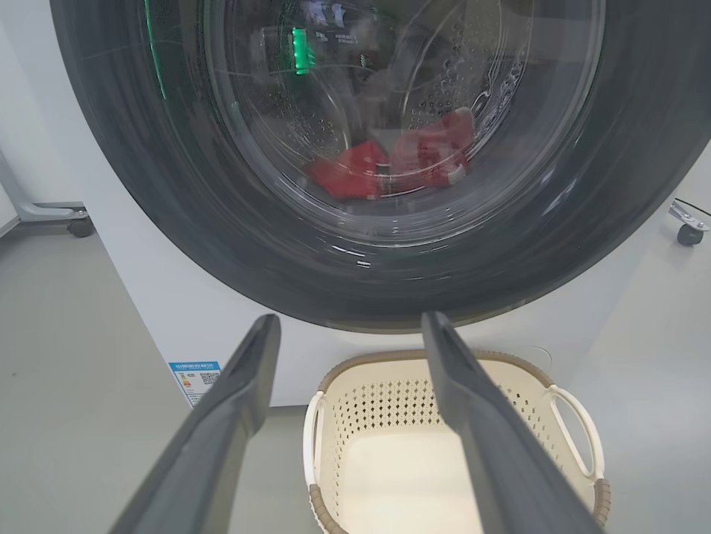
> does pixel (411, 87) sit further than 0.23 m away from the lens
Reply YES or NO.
YES
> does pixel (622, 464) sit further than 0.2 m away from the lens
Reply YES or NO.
YES
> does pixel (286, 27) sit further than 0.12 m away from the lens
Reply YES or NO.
YES
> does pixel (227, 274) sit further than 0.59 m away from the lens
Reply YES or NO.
NO
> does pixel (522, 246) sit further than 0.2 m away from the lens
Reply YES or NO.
YES
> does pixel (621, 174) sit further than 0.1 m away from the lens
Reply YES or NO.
YES
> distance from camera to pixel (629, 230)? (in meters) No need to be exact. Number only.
0.29
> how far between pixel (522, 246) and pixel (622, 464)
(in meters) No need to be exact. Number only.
0.36
